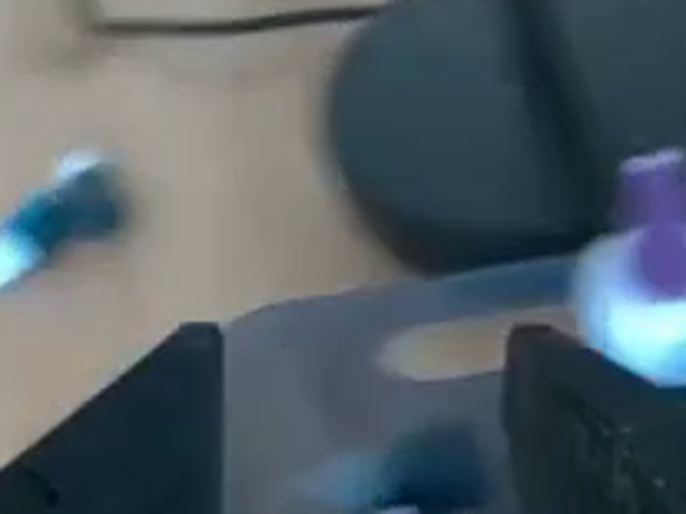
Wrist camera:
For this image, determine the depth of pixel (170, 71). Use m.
The camera is 0.461 m from pixel (170, 71).

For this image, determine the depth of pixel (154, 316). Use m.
The camera is 0.360 m from pixel (154, 316).

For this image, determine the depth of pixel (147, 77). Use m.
The camera is 0.462 m from pixel (147, 77).

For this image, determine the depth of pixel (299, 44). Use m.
The camera is 0.442 m from pixel (299, 44).

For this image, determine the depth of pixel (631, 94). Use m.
The camera is 0.325 m from pixel (631, 94).

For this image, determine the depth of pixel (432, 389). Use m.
The camera is 0.246 m from pixel (432, 389).

